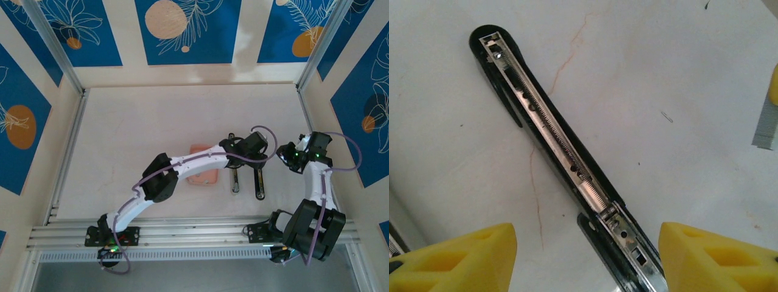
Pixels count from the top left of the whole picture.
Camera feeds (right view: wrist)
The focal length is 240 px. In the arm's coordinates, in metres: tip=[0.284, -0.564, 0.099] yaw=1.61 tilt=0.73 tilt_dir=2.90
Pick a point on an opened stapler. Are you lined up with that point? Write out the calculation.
Opened stapler: at (554, 131)
Going straight down, the gripper lands at: (561, 223)
Error right in the image ≈ -0.010 m
Error up in the image ≈ 0.055 m
Image right, in the arm's axes = (cos(yaw), sin(yaw)) = (cos(1.61), sin(1.61)) = (-0.039, 0.999)
Image up, in the arm's axes = (-sin(yaw), cos(yaw)) = (-0.999, -0.039)
Move = error right × image right + error up × image up = -0.010 × (-0.039, 0.999) + 0.055 × (-0.999, -0.039) = (-0.055, -0.012) m
Target = tip + move = (0.284, -0.564) + (-0.055, -0.012) = (0.229, -0.576) m
Distance to move = √((-0.055)² + (-0.012)²) = 0.056 m
Lined up (within 0.02 m)? 0.056 ≥ 0.02, so no
